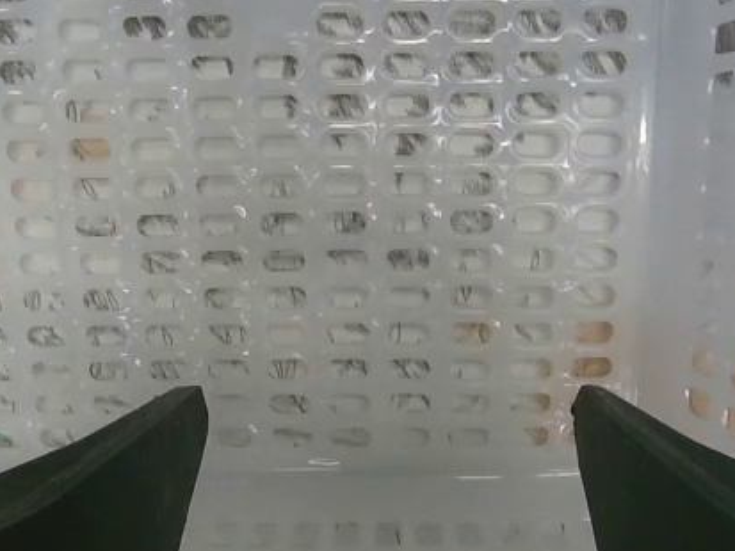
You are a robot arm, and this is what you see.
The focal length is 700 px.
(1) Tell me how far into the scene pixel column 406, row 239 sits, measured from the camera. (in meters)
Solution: Close to 0.180 meters.
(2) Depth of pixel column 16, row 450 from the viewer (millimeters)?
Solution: Close to 195 millimeters.
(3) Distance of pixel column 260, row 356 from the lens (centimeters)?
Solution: The camera is 18.7 centimeters from pixel column 260, row 356.
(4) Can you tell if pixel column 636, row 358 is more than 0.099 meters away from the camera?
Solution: Yes
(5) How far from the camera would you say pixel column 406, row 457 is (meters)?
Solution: Maybe 0.189 meters.
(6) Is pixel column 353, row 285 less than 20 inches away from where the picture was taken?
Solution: Yes
